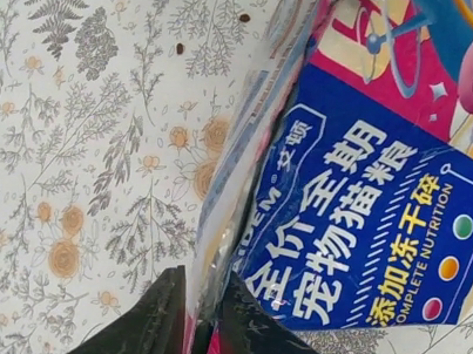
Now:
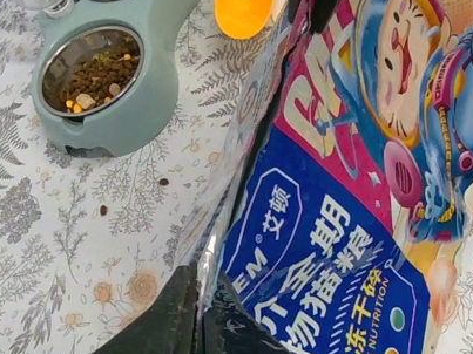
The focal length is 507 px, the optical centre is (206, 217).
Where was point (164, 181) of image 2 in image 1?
[245, 17]
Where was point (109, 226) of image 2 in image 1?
[186, 67]
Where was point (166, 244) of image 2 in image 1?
[243, 90]
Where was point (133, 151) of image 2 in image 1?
out of view
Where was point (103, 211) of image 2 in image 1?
[180, 50]
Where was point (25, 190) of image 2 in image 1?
[100, 22]
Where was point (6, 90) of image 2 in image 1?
out of view
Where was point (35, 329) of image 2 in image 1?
[116, 169]
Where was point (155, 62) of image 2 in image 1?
out of view
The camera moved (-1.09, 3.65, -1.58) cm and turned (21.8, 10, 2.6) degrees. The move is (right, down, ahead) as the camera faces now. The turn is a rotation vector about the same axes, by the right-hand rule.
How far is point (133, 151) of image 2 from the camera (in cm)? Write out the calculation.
Same point in image 1: out of view, so can't triangulate
Depth ≈ 51.9 cm
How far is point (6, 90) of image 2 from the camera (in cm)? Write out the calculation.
Same point in image 1: out of view, so can't triangulate
Depth ≈ 61.1 cm
